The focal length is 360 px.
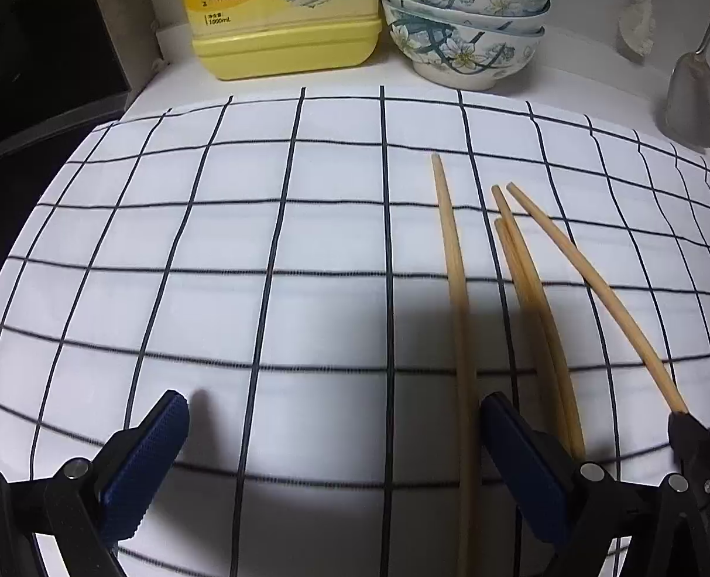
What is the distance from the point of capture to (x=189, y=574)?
0.264 feet

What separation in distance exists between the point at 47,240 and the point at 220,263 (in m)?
0.112

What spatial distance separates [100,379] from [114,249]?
0.065 metres

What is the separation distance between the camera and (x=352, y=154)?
0.170 meters

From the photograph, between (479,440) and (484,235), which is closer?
(479,440)

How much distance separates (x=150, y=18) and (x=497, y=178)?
325 mm

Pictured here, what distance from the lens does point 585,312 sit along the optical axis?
0.132 m

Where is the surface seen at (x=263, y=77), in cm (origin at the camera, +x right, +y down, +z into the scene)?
(-6.6, -15.9, 23.0)

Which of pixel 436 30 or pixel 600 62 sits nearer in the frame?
pixel 436 30

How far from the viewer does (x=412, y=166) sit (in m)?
0.169

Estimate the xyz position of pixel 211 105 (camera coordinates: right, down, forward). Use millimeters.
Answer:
(-88, -114, 190)

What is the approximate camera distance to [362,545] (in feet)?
0.297

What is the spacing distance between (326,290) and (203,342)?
0.051m

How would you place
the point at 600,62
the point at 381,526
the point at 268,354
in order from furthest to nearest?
1. the point at 600,62
2. the point at 268,354
3. the point at 381,526

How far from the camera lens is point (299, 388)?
11.7cm

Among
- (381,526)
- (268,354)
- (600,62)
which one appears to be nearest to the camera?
(381,526)

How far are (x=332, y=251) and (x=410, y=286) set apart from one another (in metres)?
0.034

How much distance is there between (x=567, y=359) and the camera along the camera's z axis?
12.2 centimetres

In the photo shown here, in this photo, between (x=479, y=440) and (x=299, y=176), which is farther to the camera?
(x=299, y=176)

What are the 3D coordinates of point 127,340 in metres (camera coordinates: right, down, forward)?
(-0.090, 0.021, 0.122)

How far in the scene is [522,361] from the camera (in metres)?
0.122

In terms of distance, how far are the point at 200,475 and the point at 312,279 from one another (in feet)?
0.275

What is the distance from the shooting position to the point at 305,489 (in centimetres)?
10.0
